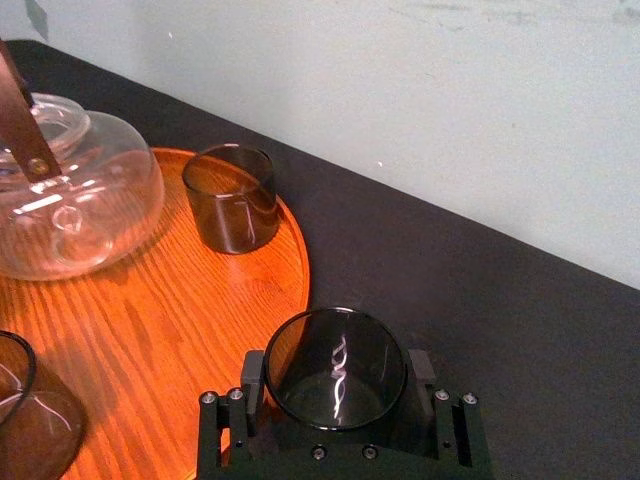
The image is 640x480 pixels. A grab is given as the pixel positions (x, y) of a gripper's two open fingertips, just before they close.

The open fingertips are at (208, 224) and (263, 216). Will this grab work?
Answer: No

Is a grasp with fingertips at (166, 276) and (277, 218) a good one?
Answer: No

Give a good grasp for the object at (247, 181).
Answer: [[189, 232], [280, 181]]

